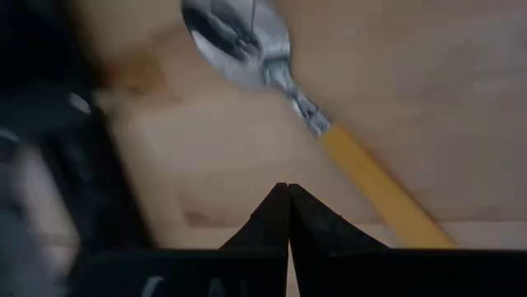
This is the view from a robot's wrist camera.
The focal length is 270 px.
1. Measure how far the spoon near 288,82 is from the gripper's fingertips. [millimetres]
64
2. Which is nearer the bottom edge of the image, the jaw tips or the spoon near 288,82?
the jaw tips
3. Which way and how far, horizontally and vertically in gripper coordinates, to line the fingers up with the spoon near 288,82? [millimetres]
2 to the right / 41 up
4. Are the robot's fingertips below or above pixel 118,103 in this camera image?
below
